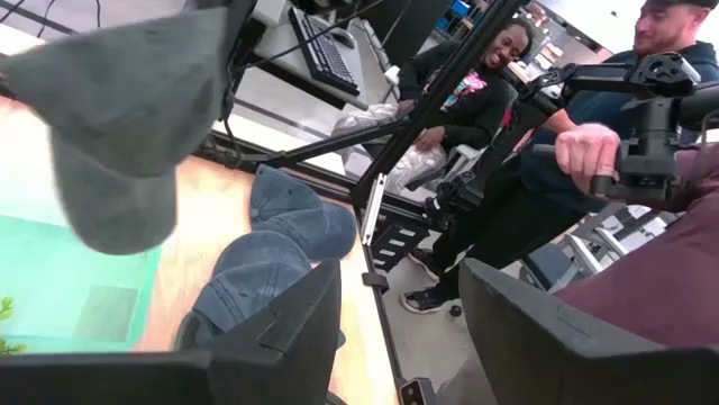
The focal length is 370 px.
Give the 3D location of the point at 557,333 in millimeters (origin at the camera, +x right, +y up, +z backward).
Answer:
(33, -22, -62)

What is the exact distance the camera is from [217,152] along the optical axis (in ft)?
2.23

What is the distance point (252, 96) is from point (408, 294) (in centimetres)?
178.4

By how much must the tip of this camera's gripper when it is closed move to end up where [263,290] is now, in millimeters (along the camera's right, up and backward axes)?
(-128, -81, -324)

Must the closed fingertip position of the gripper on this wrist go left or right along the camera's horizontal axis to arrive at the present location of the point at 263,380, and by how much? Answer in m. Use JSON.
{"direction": "left", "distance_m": 0.023}

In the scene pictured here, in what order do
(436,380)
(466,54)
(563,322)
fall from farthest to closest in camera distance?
(436,380) > (466,54) > (563,322)

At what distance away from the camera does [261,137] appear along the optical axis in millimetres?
805

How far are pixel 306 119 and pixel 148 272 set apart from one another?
2514 mm

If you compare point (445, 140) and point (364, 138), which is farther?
point (445, 140)

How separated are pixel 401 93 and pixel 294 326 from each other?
2198 millimetres

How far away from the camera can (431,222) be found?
0.96m

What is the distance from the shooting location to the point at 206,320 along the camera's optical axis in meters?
0.39

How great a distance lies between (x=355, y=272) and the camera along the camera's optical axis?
68.9 centimetres

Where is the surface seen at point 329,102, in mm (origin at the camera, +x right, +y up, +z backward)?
(-101, 320, -1126)

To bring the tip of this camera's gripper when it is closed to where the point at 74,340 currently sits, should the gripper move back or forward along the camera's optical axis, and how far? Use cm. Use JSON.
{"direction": "forward", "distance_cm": 26.8}

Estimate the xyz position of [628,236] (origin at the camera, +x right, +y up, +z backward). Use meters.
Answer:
(2.431, -0.276, -3.294)

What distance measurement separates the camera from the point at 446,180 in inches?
37.00

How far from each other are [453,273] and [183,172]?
1.56 m

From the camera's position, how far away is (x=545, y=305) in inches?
2.84

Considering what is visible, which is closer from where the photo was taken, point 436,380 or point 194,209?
point 194,209

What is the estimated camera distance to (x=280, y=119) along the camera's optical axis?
2712 millimetres

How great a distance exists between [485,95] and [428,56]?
42.2cm

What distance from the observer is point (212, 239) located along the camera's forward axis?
56.3 cm

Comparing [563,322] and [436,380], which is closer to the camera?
[563,322]

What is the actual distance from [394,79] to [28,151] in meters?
1.95

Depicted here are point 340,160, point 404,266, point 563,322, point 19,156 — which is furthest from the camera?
point 404,266

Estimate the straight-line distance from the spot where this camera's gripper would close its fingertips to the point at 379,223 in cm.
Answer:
79.1
